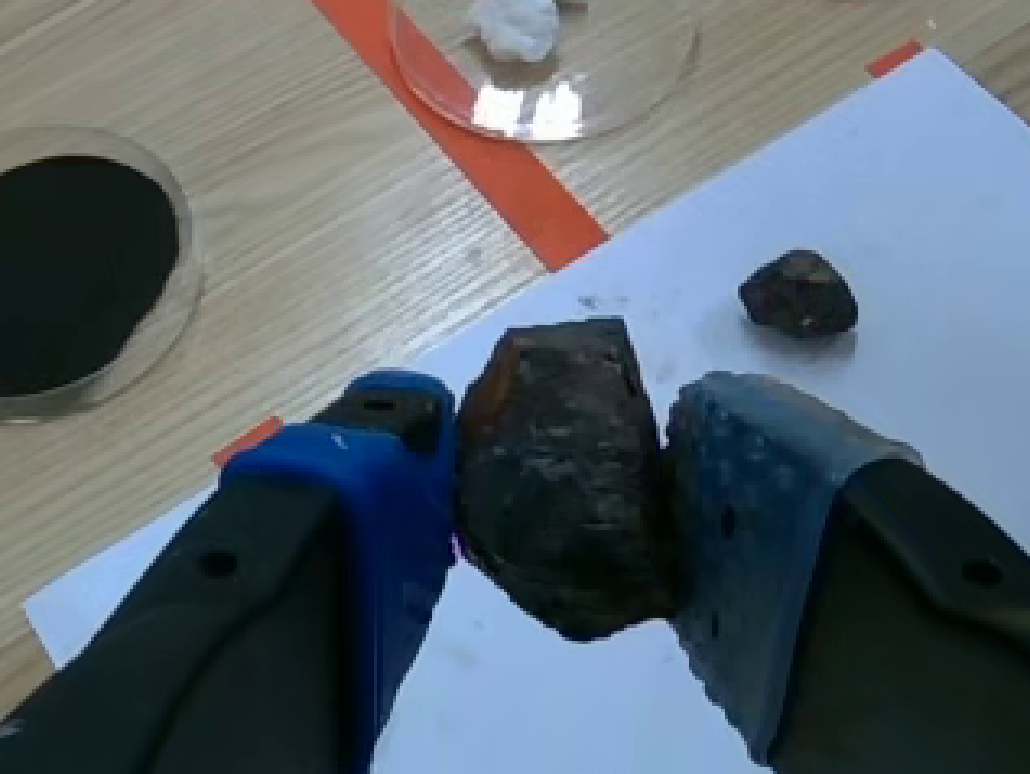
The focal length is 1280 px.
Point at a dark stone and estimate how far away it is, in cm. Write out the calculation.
Location: (560, 460)
Edge pixels: (460, 486), (668, 475)
Apparent span = √((668 − 460)² + (486 − 475)²) = 208 px
Physical span ≈ 2.3 cm
Depth = focal length × physical span ÷ apparent span = 1280 × 2.3 ÷ 208 = 14.2 cm
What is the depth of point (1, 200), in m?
0.365
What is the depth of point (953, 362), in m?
0.326
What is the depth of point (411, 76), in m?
0.380
